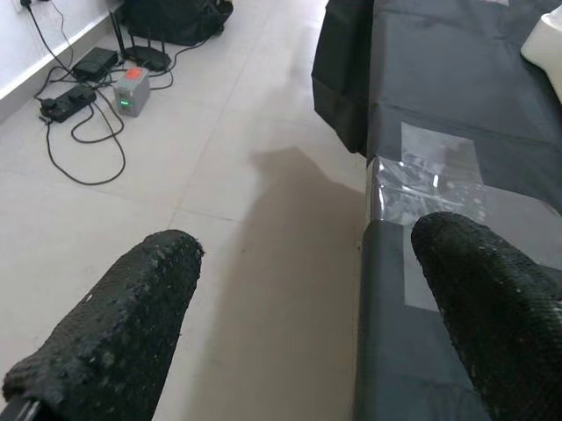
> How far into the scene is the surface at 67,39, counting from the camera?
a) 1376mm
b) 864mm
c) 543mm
a)
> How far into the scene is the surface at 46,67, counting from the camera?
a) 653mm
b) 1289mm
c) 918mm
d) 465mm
b)
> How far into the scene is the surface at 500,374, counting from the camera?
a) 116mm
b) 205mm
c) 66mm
c)
